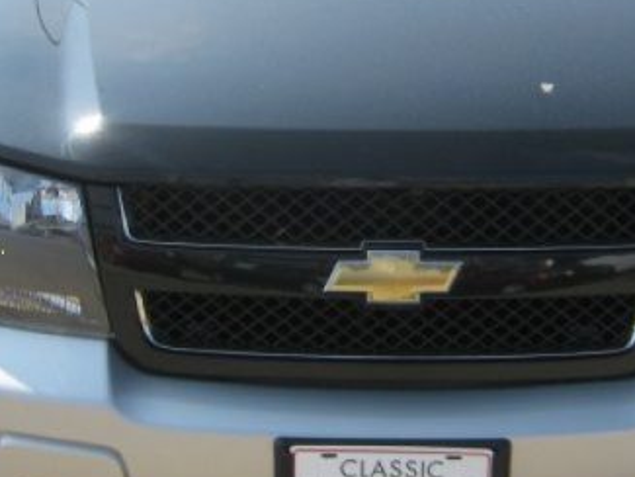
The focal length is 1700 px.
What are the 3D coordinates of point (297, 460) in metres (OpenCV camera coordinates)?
(-0.03, 0.36, 2.77)

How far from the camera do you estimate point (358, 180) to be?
2803 mm

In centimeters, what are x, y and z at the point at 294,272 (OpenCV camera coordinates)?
(-4, 6, 281)

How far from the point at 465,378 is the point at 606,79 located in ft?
1.99

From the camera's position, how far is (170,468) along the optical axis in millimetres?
2785

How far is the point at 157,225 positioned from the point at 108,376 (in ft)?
0.86

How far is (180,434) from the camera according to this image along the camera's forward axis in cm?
277

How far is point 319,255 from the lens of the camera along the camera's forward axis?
2813 millimetres

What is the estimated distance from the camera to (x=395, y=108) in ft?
9.53

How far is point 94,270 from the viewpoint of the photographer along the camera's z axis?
2.88m

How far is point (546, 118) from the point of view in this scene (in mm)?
2888

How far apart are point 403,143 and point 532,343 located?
1.32 feet

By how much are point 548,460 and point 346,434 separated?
0.33 m

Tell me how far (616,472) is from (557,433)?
120 millimetres

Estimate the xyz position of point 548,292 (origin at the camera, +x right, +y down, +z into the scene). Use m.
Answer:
(0.38, 0.09, 2.83)

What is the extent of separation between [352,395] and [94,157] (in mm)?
589

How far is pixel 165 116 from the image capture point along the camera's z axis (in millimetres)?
2906

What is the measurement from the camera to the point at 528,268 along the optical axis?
2.81m
